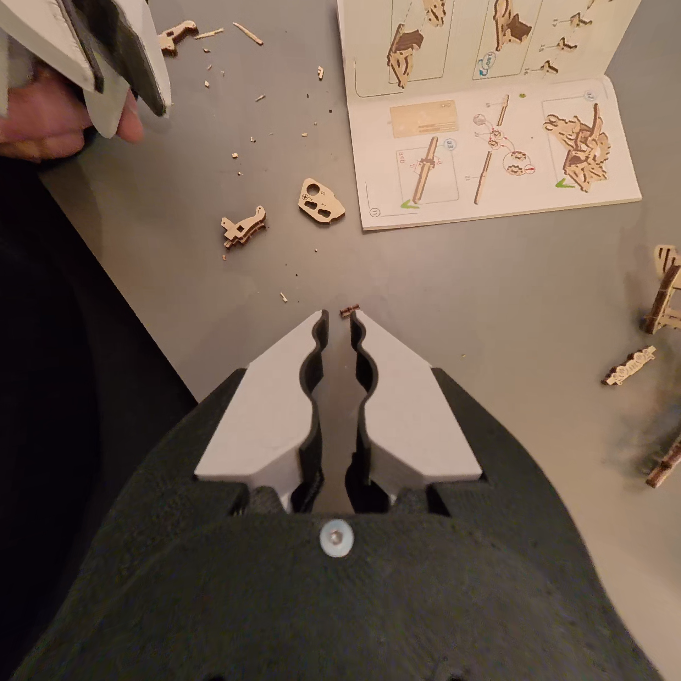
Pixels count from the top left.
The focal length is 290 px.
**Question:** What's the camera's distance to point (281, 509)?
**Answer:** Roughly 5.7 centimeters

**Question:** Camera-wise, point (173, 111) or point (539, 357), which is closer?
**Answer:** Point (539, 357)

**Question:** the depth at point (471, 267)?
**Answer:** Roughly 16.7 centimeters

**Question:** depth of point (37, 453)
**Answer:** Roughly 14.1 centimeters

